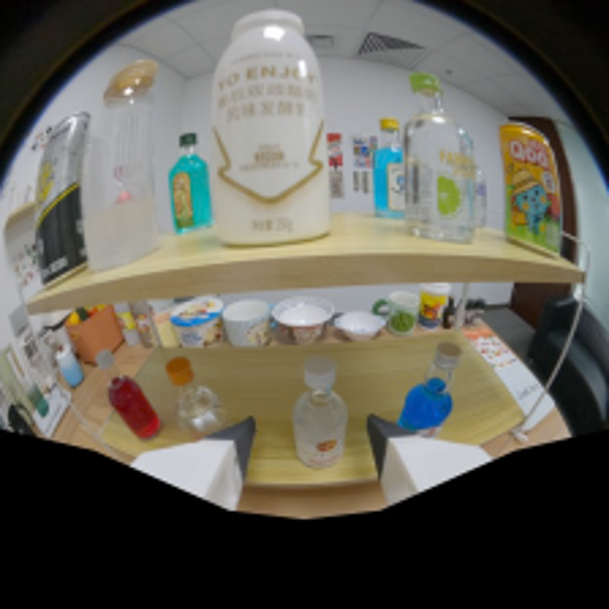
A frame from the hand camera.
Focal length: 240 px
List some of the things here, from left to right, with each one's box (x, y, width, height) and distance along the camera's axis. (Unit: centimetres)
- red liquid bottle: [95, 351, 65, 89]; 15.1 cm
- clear glass bottle: [166, 356, 62, 82]; 14.2 cm
- blue liquid bottle: [169, 133, 43, 101]; 16.9 cm
- white yogurt bottle: [171, 296, 52, 52]; 51.6 cm
- white mug: [223, 299, 46, 49]; 52.2 cm
- white bowl: [272, 296, 62, 49]; 57.5 cm
- clear glass bottle: [294, 356, 54, 112]; 13.5 cm
- white bowl: [334, 310, 52, 30]; 61.8 cm
- clear glass bottle: [372, 117, 33, 101]; 16.3 cm
- blue liquid bottle: [397, 343, 65, 95]; 14.1 cm
- clear glass bottle: [402, 73, 74, 169]; 7.5 cm
- instant noodle cup: [419, 283, 32, 46]; 55.2 cm
- clear glass bottle: [473, 166, 14, 62]; 15.6 cm

